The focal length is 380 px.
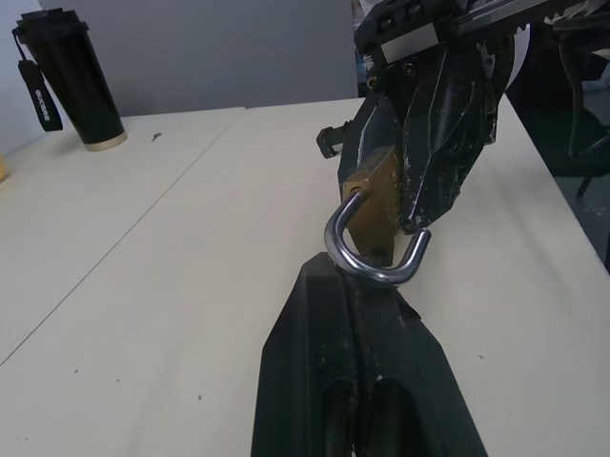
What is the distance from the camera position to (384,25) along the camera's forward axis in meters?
0.121

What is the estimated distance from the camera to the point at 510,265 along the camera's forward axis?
243 mm

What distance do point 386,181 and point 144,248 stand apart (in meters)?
0.287

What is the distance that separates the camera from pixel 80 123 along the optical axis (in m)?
0.524

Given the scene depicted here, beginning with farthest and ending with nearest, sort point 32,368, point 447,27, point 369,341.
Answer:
point 32,368 > point 447,27 > point 369,341

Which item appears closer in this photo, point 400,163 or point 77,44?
point 400,163

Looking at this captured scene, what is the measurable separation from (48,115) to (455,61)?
575mm

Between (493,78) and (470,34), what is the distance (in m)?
0.019

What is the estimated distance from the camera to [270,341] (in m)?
0.067

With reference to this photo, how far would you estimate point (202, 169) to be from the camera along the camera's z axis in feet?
1.455

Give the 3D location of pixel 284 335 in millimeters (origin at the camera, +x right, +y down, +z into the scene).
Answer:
(-4, 19, 66)

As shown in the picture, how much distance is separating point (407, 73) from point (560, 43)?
13.4 cm

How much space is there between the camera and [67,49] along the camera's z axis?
467mm

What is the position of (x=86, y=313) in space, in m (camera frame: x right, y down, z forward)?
(-0.158, 0.061, 0.269)

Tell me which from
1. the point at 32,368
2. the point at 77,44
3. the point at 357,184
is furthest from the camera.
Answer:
the point at 77,44

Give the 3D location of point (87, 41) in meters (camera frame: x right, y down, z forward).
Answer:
(-0.287, -0.249, 0.487)

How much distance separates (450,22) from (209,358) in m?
0.204

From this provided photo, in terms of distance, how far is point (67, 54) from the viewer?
0.470m

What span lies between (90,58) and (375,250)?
1.832 ft

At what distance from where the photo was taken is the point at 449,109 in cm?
10.6

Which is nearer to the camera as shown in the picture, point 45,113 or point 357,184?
point 357,184

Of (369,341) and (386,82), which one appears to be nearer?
(369,341)

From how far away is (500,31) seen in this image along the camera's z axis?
0.382ft
